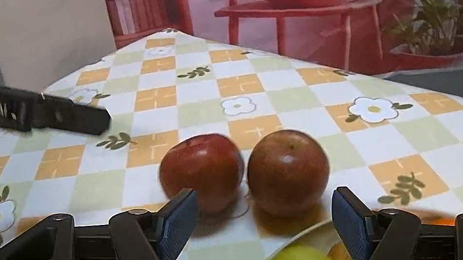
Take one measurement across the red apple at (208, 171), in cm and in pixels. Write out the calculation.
Real size ≈ 5.9 cm
Edge pixels: (167, 152), (238, 186)
Apparent size = √((238 − 167)² + (186 − 152)²) = 79 px
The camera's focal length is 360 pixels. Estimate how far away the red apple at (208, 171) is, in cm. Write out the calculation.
Depth = focal length × real size ÷ apparent size = 360 × 5.9 ÷ 79 = 26.9 cm
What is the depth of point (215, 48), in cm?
58.6
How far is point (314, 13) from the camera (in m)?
0.932
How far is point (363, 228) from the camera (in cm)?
9.8
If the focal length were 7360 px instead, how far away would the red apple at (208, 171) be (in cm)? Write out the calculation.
Depth = focal length × real size ÷ apparent size = 7360 × 5.9 ÷ 79 = 549.7 cm
